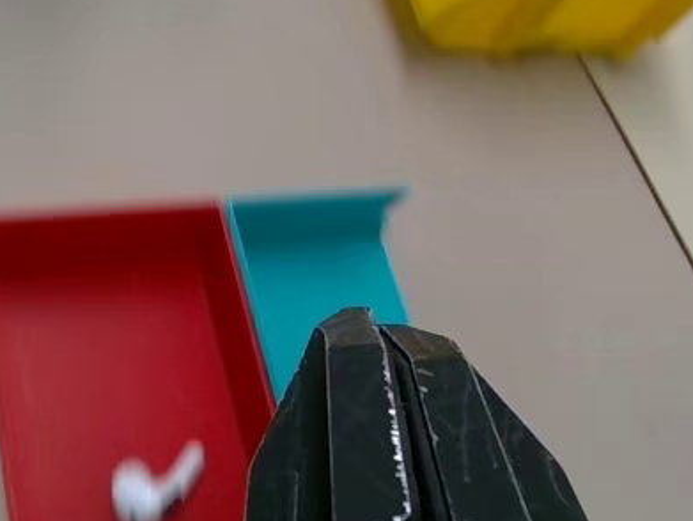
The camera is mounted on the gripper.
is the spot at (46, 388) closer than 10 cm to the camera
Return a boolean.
false
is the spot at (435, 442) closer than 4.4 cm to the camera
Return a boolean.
false
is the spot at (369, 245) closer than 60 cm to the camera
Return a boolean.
true
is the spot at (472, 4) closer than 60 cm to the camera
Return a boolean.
true
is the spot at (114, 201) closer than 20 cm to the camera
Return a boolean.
false
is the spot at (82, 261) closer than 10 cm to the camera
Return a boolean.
false
